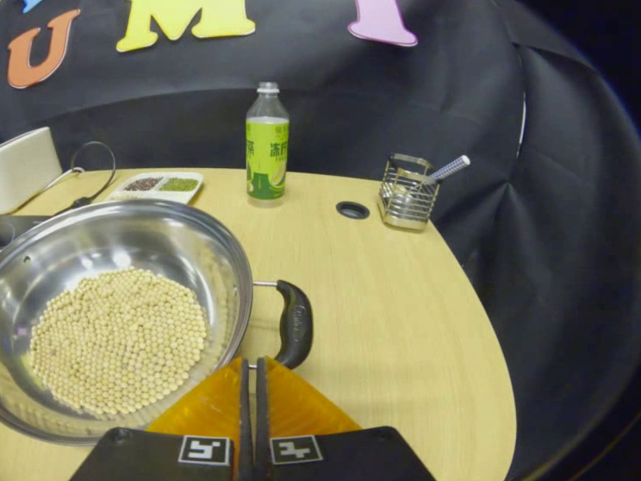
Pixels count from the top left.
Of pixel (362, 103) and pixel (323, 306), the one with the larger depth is pixel (362, 103).
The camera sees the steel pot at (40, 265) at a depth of 17.7 centimeters.
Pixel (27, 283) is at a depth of 15.8 centimeters.
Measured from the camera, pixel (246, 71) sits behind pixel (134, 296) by 31.3 centimeters.
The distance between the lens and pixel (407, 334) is 25.8 centimeters.
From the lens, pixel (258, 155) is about 37.4 centimeters away.
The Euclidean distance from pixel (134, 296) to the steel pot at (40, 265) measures 12.6 centimeters.
